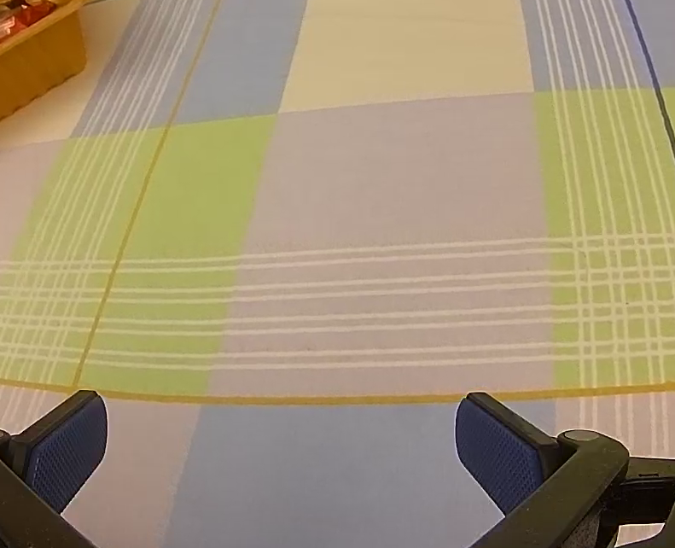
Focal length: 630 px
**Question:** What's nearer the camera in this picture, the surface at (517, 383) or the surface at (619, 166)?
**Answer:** The surface at (517, 383).

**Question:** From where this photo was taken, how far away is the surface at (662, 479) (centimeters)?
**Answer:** 8.6 cm.

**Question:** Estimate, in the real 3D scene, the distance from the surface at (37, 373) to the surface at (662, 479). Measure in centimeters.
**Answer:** 29.4 cm.

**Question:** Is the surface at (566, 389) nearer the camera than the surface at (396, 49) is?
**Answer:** Yes.

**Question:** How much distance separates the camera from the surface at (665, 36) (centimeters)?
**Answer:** 33.6 cm.

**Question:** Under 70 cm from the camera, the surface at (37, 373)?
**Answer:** Yes.

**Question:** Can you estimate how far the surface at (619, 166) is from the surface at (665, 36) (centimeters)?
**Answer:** 11.7 cm.

